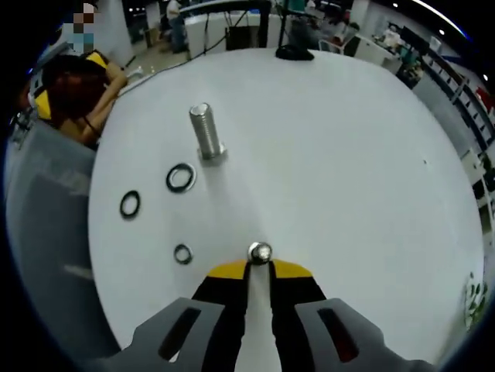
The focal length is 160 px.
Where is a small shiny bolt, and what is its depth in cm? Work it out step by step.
Position in the image: (260, 252)
Endpoints: (247, 253), (271, 253)
Size in the image = 271 - 247 = 24 px
Real size ≈ 2.0 cm
Depth = focal length × real size / size in the image = 160 × 2.0 / 24 = 13.3 cm
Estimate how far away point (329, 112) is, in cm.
21.8
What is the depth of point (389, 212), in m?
0.15
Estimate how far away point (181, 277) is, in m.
0.12
